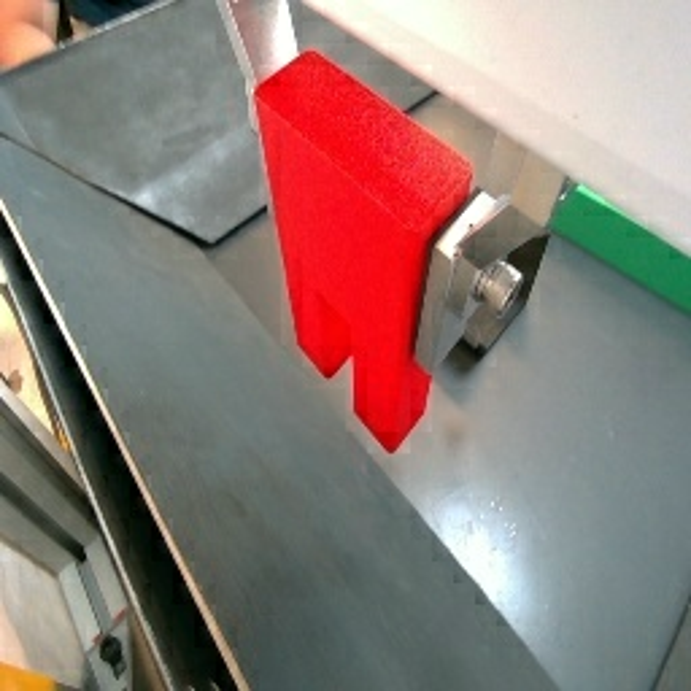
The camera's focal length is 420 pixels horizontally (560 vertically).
From the camera's point of view, which is nearer: pixel (319, 376) or pixel (192, 508)?
Looking at pixel (319, 376) and pixel (192, 508), the camera sits closer to pixel (192, 508).

From the camera's point of view, which is nearer: pixel (360, 638) or pixel (495, 422)?
Looking at pixel (360, 638) and pixel (495, 422), the camera sits closer to pixel (360, 638).

From the camera's point of view, which is nearer: pixel (371, 654) or pixel (506, 546)?
Looking at pixel (371, 654) and pixel (506, 546), the camera sits closer to pixel (371, 654).

How far off is pixel (506, 546) from pixel (360, 638)?
The distance from pixel (360, 638) to pixel (506, 546) is 0.173m.

